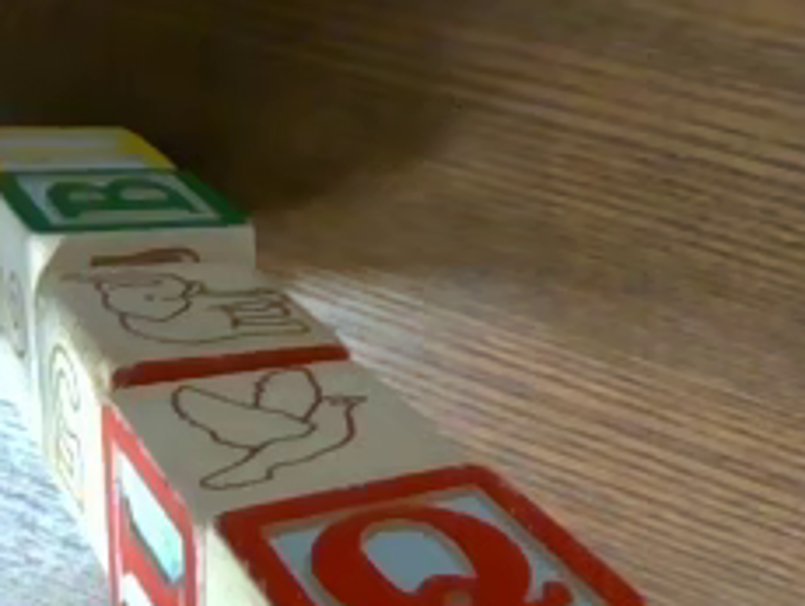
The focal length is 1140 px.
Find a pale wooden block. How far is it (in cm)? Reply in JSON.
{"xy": [141, 324], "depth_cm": 13.5}
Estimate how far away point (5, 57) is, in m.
0.203
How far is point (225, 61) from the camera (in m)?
0.185
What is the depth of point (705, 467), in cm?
17.7
